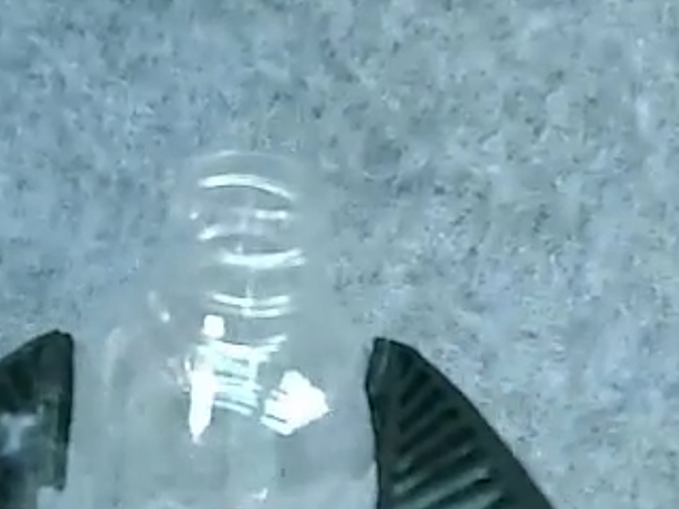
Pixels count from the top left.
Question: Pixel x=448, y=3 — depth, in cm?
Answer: 17.9 cm

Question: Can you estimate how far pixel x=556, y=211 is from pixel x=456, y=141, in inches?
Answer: 1.0 in

